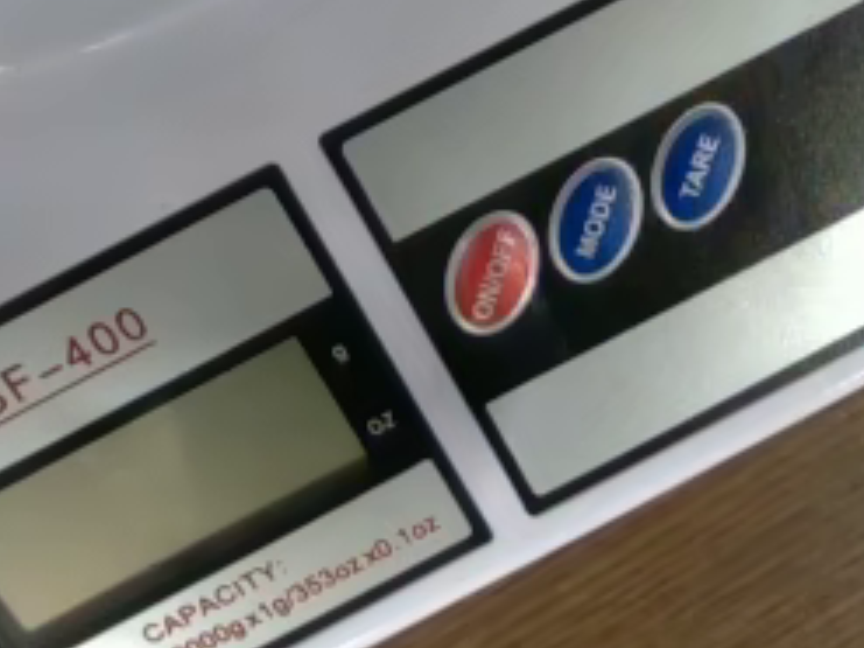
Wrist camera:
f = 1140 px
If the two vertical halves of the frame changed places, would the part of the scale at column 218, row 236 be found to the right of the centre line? yes
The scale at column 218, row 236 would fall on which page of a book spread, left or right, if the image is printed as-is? left
